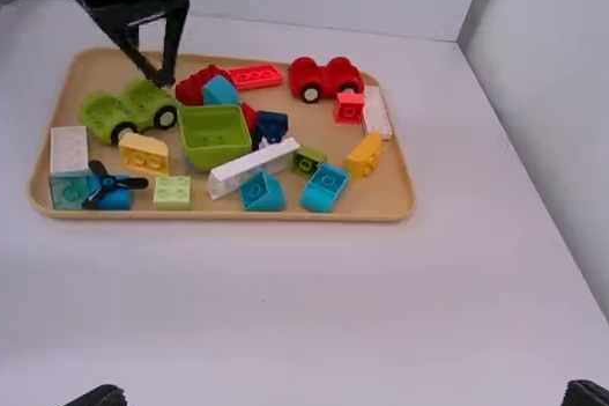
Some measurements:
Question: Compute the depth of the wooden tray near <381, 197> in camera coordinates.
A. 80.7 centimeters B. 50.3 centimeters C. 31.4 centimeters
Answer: B.

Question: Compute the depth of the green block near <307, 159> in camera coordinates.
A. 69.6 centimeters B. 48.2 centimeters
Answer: B.

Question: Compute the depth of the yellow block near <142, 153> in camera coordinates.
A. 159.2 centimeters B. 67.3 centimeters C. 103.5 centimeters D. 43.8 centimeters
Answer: D.

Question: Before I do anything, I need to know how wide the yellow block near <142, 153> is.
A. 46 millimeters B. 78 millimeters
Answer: A.

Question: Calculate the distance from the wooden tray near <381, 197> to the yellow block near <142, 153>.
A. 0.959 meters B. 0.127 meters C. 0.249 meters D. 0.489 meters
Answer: C.

